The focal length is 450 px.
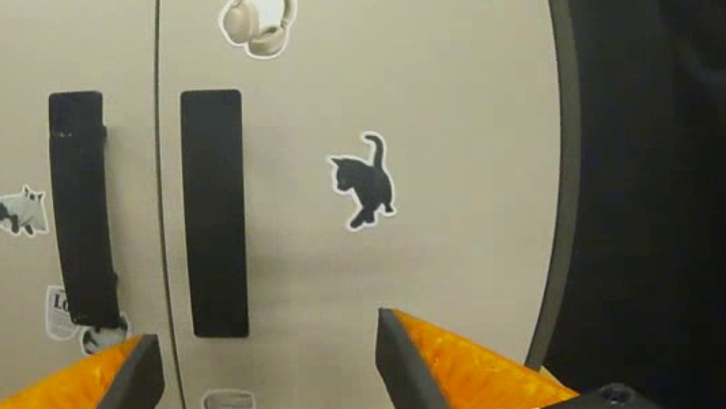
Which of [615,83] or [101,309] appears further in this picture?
[615,83]

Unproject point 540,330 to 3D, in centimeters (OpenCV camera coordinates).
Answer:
(14.6, 11.6, 31.8)

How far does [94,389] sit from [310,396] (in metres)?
0.222

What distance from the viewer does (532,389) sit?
0.101 m

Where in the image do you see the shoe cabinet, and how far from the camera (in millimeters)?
(336, 55), 240 millimeters

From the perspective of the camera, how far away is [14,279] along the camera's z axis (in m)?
0.221

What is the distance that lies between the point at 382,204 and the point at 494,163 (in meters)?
0.080

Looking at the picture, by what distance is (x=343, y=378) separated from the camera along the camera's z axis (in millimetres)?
291

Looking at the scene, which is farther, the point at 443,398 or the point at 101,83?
the point at 101,83

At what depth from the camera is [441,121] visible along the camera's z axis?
263 millimetres

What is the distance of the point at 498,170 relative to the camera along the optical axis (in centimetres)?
27.8

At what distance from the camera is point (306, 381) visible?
11.25 inches

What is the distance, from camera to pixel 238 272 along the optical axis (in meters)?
0.218

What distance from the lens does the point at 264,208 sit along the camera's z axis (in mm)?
250

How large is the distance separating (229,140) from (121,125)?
0.256 ft

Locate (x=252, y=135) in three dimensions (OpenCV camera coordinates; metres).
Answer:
(-0.063, -0.045, 0.239)

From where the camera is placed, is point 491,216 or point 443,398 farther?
point 491,216

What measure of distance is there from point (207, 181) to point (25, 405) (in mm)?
148
